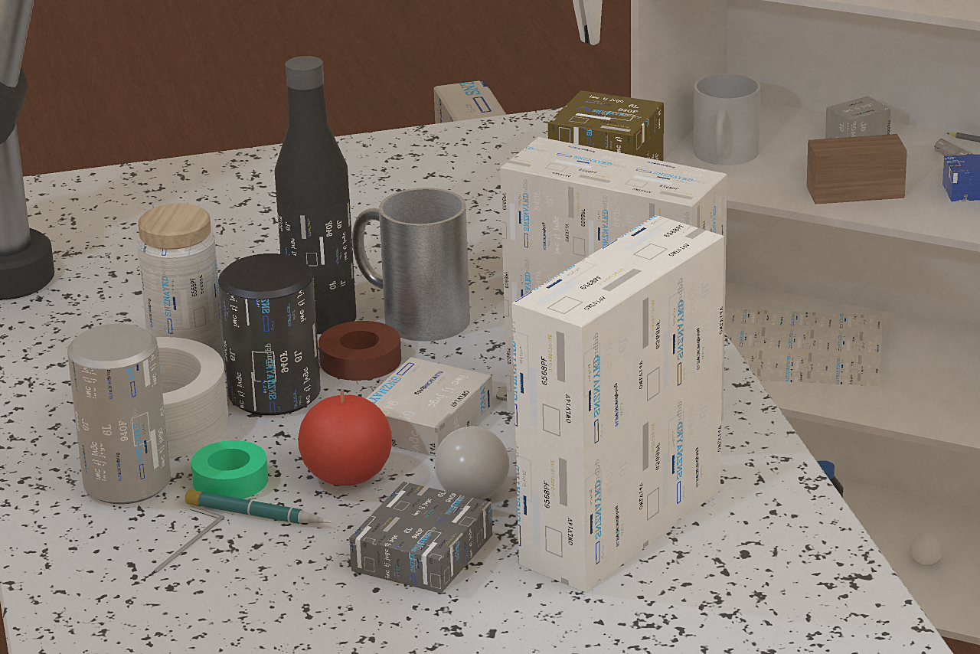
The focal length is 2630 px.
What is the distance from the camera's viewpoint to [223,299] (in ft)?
6.702

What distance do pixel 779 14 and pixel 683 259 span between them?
162.6cm

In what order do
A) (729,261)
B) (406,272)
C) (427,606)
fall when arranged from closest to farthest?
(427,606) → (406,272) → (729,261)

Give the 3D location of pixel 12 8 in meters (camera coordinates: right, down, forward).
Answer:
(-0.391, -0.261, 2.153)

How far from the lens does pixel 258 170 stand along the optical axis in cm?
248.4

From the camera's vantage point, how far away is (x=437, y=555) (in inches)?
72.29

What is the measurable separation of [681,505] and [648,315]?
17.9 cm

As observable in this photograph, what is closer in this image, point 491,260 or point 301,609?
point 301,609

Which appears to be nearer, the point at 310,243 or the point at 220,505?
the point at 220,505

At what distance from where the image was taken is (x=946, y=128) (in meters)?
3.361

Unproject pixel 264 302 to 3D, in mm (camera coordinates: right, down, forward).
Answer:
(-173, -19, 2023)

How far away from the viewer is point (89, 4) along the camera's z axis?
540.4 cm

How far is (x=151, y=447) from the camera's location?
1.949m

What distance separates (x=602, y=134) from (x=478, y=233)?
29.3 cm

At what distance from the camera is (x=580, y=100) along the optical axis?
7.008 ft

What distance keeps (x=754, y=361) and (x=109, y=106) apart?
6.351 ft

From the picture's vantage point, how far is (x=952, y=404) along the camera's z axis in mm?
3295
